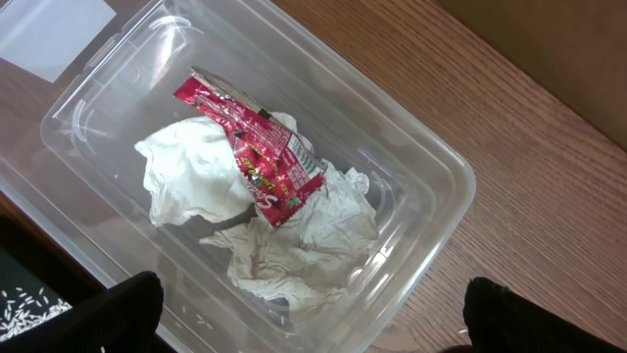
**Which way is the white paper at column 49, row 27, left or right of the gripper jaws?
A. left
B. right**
A. left

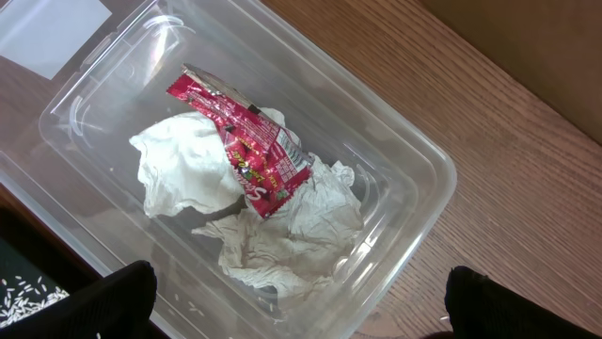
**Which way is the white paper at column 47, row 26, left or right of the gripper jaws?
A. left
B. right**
A. left

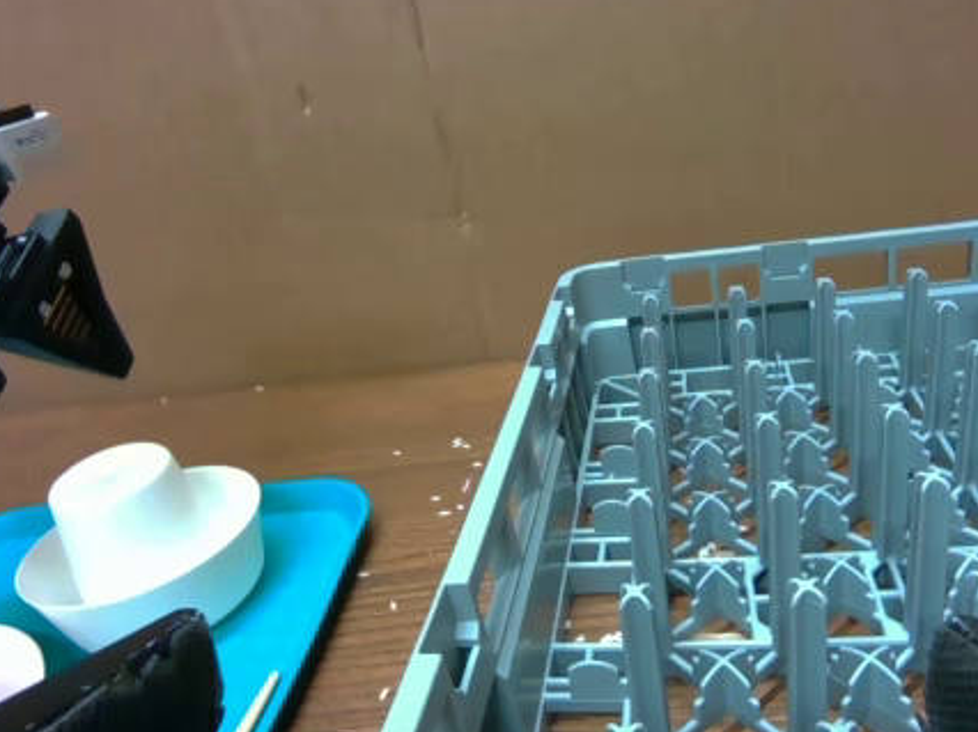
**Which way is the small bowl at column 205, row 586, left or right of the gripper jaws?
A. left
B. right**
A. left

